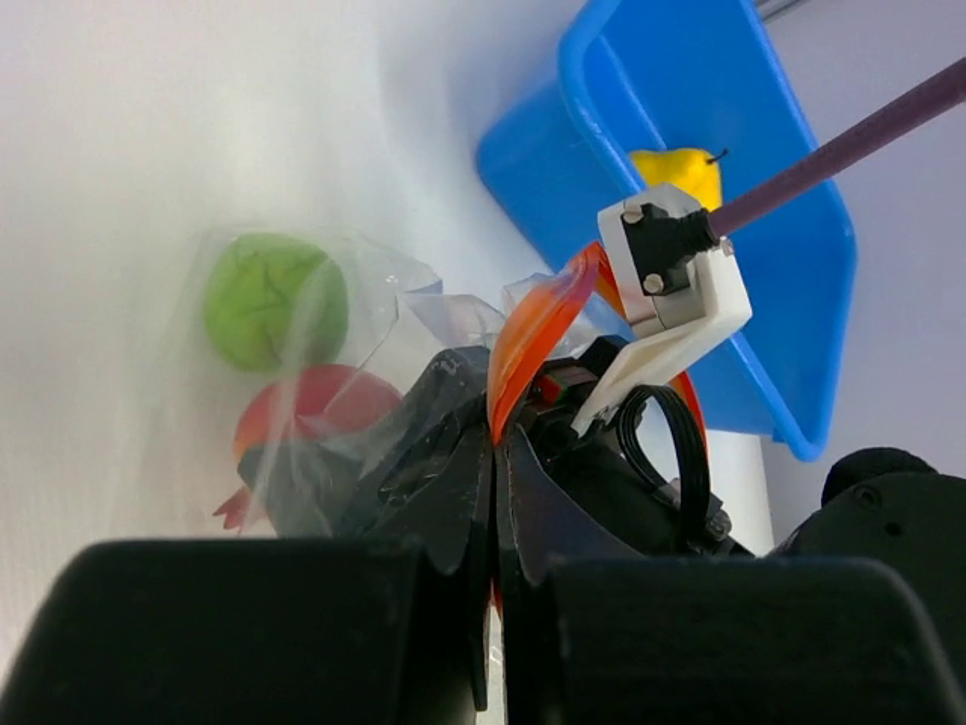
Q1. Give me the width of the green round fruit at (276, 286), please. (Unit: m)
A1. About 0.074 meters.

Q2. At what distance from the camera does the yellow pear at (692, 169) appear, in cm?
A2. About 48.5 centimeters.

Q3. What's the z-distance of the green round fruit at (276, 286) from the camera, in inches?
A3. About 12.2 inches.

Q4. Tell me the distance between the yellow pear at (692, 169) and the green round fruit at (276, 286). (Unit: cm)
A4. About 35.0 centimeters.

